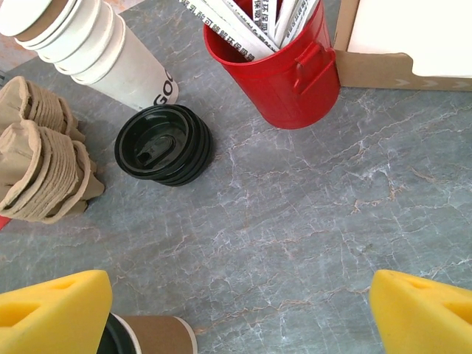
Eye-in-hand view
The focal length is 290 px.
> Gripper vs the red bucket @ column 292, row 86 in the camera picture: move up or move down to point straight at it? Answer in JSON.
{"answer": "up"}
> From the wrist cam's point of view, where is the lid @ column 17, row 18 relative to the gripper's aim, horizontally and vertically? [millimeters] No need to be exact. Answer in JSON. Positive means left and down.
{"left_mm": 191, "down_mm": -85}
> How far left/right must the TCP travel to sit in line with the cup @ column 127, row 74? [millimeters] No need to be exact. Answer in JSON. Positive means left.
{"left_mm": 124}
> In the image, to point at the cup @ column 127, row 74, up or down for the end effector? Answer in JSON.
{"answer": "up"}
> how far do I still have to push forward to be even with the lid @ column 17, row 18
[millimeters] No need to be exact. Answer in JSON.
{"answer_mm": 212}
